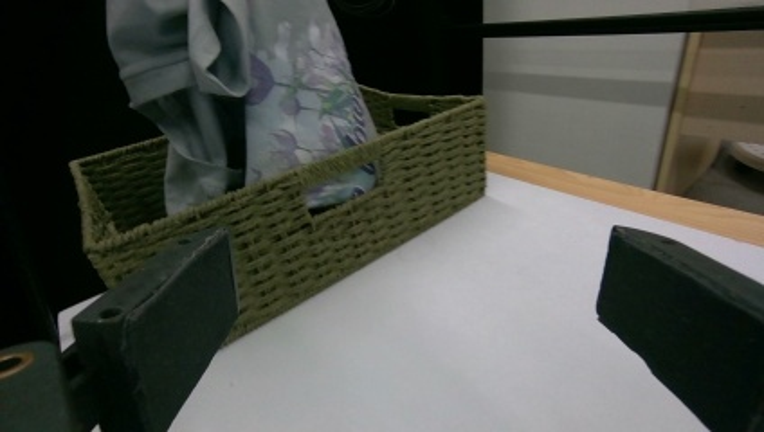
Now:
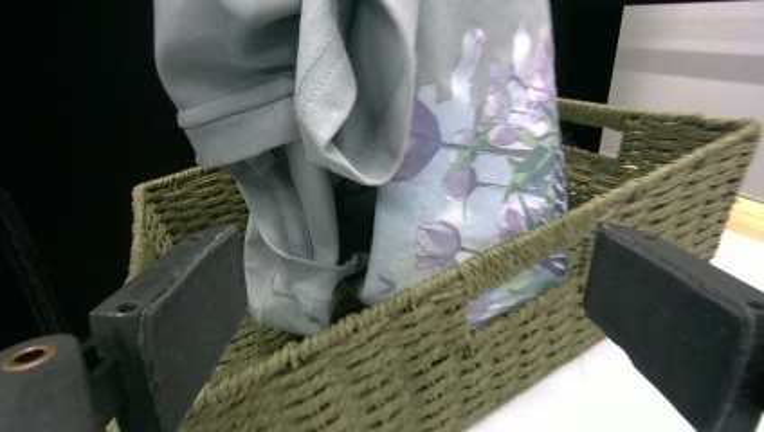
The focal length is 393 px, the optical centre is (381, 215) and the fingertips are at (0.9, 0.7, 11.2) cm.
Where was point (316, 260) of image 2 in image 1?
[212, 162]
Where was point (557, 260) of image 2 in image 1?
[362, 171]
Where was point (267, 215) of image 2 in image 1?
[180, 141]
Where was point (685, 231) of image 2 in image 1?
[454, 163]
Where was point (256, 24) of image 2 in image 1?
[165, 17]
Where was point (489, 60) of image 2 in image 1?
[295, 38]
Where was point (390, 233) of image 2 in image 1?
[253, 138]
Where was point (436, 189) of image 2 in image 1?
[276, 109]
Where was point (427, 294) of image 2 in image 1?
[276, 182]
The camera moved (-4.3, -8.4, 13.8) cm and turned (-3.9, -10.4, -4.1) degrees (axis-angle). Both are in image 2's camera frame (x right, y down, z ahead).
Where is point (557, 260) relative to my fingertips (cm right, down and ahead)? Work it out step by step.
Match in image 1: (362, 171)
Lens distortion: small
Without the rotation = (362, 171) rotated by (3.9, 10.4, 4.1) degrees = (438, 144)
Shift in x = 438 - 557 = -119 px
Pixels from centre = 438 - 381 = 57 px
Depth = (focal length * move right - pixels from centre * move ahead) / shift = (393 * (-4.3) - 57 * 13.8) / (-119) = (-1689.9 - 786.6) / (-119) = -2476.5 / (-119) = 20.8 cm
Right of the camera = (x - centre x) * depth / focal length = (557 - 381) * 20.8 / 393 = 9.3 cm
Down from the camera = (y - centre y) * depth / focal length = (260 - 215) * 20.8 / 393 = 2.4 cm
Offset = (right, down, depth) - fingertips = (9.3, 2.4, 20.8) - (0.9, 0.7, 11.2) = (8.4, 1.7, 9.6) cm
Between the fingers? no
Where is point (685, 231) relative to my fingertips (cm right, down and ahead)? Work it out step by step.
Match in image 1: (454, 163)
Lens distortion: small
Without the rotation = (454, 163) rotated by (3.9, 10.4, 4.1) degrees = (537, 140)
Shift in x = 537 - 685 = -148 px
Pixels from centre = 537 - 381 = 156 px
Depth = (focal length * move right - pixels from centre * move ahead) / shift = (393 * (-4.3) - 156 * 13.8) / (-148) = (-1689.9 - 2152.8) / (-148) = -3842.7 / (-148) = 26.0 cm
Right of the camera: about 20.4 cm
Down from the camera: about 1.0 cm
Offset = (right, down, depth) - fingertips = (20.4, 1.0, 26.0) - (0.9, 0.7, 11.2) = (19.5, 0.3, 14.8) cm
Between the fingers? no
